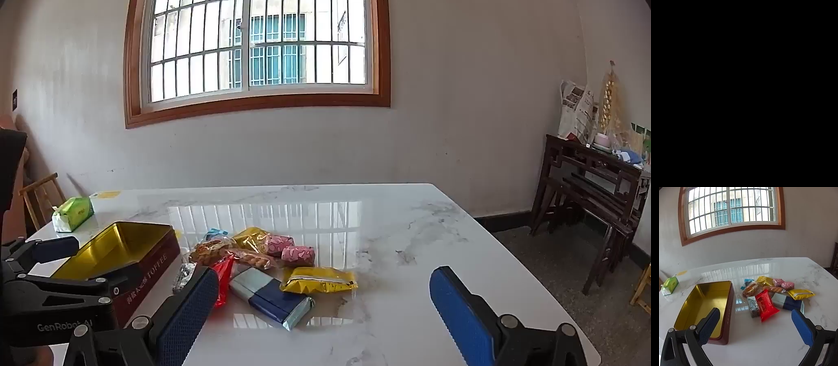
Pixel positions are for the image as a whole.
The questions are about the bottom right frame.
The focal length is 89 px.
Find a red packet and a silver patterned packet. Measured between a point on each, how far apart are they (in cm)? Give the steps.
Red packet: pixel (766, 305), depth ~ 26.6 cm
Silver patterned packet: pixel (753, 306), depth ~ 25.2 cm
Offset across the image ~ 4.0 cm
Depth offset = 26.6 - 25.2 = 1.4 cm
Total distance = sqrt(offset across the image**2 + depth offset**2) = sqrt(4.0**2 + 1.4**2) = 4.2 cm
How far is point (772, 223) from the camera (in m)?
1.054
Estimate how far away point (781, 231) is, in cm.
107.5
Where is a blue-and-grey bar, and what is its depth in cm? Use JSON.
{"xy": [787, 302], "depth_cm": 27.8}
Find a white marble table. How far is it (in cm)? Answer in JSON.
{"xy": [769, 341], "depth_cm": 19.3}
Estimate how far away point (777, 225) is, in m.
1.011
